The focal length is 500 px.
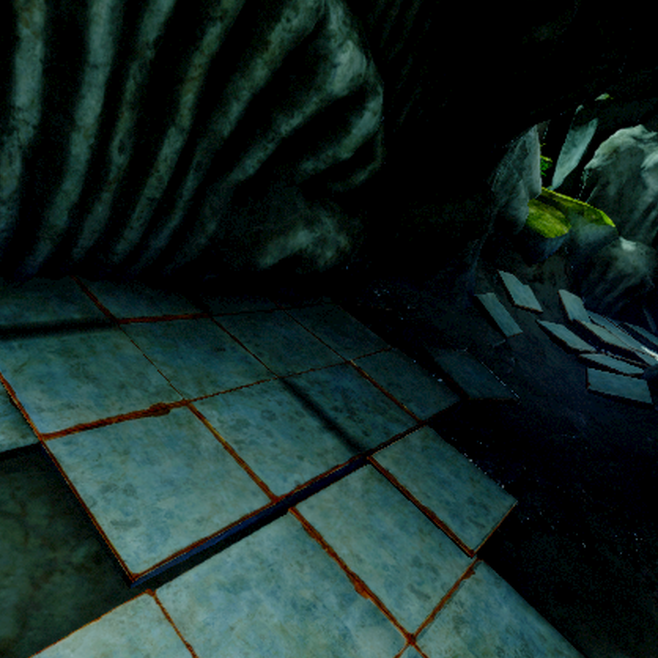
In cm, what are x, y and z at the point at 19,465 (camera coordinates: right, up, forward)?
(-133, -59, 212)

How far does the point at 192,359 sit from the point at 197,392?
1.14 feet

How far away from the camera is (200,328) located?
143 inches

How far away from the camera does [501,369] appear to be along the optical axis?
237 inches

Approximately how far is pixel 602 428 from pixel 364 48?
5041mm

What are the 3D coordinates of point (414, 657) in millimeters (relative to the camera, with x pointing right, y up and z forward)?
(361, -1392, 2090)

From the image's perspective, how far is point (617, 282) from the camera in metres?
10.5

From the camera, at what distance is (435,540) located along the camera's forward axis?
8.93ft

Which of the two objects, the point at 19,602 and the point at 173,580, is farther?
the point at 173,580

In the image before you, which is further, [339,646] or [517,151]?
[517,151]

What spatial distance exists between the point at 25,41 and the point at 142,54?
507 millimetres

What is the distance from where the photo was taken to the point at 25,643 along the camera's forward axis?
5.18 feet

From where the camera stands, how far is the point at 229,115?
2.84 m

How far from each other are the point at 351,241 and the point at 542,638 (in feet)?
7.99

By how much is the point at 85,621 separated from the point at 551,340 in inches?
320

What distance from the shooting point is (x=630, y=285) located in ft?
34.4

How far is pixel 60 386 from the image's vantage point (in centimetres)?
252

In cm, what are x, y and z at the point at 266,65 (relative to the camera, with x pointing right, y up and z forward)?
(-32, 135, 264)

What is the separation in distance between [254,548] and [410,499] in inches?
41.7

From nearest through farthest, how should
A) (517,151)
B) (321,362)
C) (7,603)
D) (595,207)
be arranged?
(7,603)
(321,362)
(517,151)
(595,207)

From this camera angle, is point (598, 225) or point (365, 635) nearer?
point (365, 635)

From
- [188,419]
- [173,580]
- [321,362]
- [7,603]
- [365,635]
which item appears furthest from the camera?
[321,362]

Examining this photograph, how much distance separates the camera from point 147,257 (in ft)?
11.1
